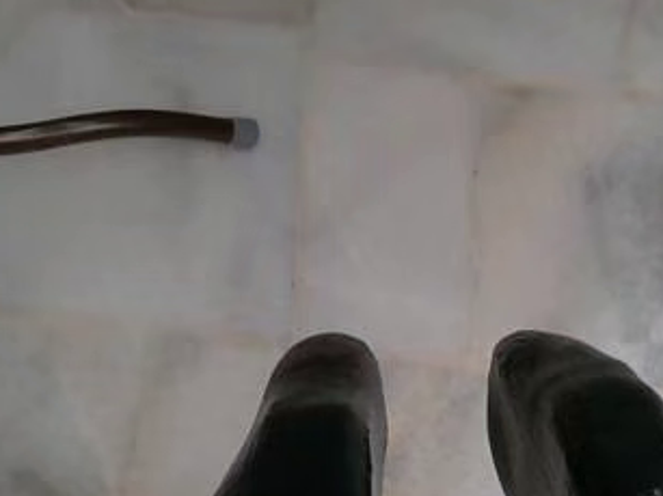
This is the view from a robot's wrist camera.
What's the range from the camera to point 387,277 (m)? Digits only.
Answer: 0.748
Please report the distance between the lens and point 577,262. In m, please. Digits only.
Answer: 0.735
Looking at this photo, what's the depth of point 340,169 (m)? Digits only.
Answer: 0.796
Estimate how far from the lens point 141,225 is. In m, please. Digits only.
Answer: 0.799
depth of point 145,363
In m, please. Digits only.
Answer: 0.746
